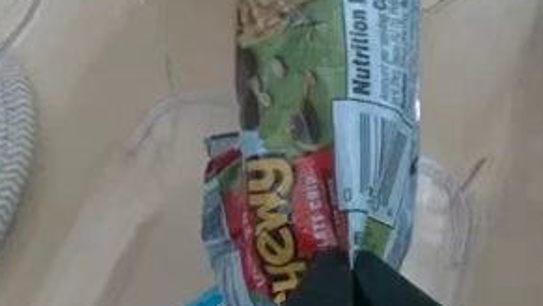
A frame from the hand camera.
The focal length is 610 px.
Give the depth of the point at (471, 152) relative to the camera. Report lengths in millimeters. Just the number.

260

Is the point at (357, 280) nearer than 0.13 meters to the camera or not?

yes

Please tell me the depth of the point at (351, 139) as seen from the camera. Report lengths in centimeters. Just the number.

11.9

